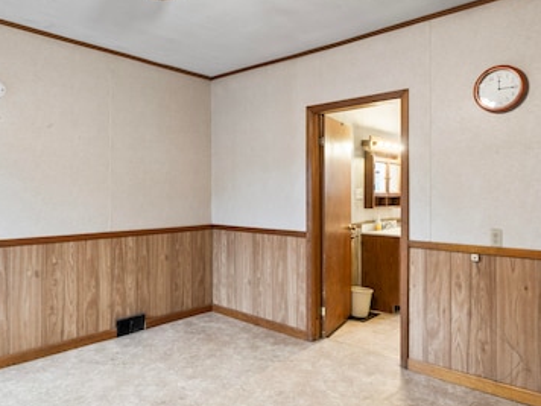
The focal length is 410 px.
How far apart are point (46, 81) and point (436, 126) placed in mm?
3111

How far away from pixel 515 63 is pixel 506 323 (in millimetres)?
1693

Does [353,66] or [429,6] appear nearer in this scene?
[429,6]

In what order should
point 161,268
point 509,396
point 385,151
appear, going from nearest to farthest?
point 509,396
point 161,268
point 385,151

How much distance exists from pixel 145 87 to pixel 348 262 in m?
2.73

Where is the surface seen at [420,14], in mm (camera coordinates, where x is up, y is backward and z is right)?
(1374, -2991, 1087)

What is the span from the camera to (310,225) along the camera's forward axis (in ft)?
12.4

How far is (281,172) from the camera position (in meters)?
4.02

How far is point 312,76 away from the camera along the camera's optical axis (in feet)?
12.3

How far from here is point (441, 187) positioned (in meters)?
3.01

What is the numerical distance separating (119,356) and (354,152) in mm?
3403

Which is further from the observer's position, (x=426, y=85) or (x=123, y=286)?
(x=123, y=286)

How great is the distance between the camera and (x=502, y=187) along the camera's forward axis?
108 inches

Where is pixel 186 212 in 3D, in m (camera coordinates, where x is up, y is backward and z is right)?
(-0.09, -4.44, -0.91)

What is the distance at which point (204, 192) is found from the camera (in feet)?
15.2

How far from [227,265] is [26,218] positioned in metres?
2.02

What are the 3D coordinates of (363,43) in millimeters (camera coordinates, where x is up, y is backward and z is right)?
(1323, -3397, 770)

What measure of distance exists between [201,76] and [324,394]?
340 cm

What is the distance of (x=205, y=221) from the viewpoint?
4.65m

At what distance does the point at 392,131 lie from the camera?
19.5 feet

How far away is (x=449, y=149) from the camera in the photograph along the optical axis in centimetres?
297

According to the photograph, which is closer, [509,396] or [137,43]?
[509,396]

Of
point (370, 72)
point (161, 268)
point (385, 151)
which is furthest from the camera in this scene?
point (385, 151)
